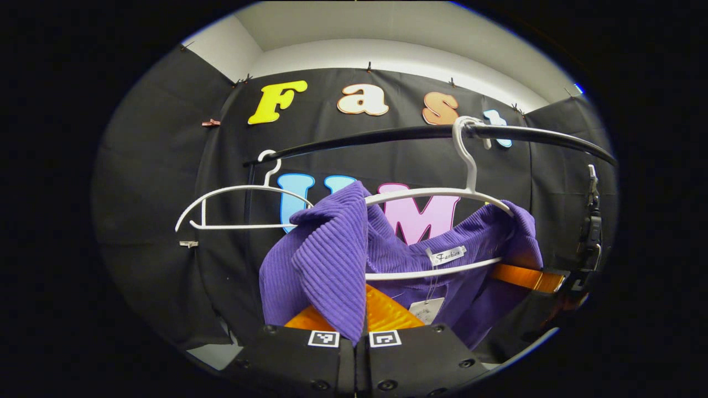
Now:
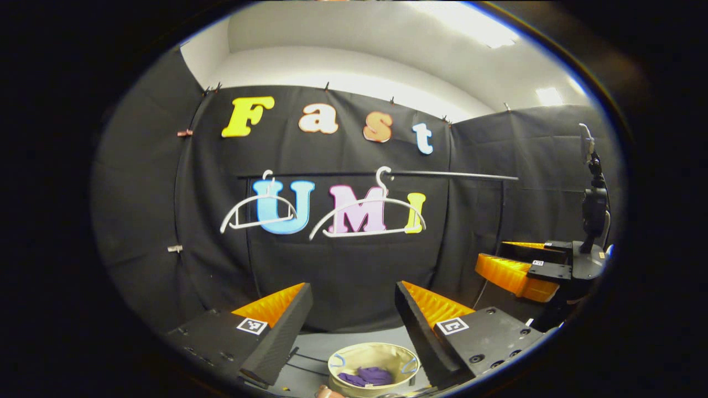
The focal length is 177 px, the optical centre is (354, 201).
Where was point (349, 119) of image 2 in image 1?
[402, 100]
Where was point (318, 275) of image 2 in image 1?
hidden
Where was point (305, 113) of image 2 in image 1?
[345, 93]
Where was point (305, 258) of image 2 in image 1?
hidden
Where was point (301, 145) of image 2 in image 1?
[341, 130]
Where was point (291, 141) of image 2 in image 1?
[329, 125]
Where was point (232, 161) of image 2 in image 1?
[258, 149]
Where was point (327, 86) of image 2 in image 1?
[370, 66]
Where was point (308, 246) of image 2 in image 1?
hidden
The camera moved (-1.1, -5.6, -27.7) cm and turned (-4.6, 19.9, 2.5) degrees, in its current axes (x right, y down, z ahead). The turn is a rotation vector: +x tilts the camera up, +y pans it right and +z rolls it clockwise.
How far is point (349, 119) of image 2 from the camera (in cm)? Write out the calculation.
Match in image 1: (402, 100)
Lens distortion: too large to triangulate
Depth ≈ 98.0 cm
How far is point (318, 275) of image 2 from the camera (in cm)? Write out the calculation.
Match in image 1: hidden, so can't triangulate
Depth ≈ 89.3 cm
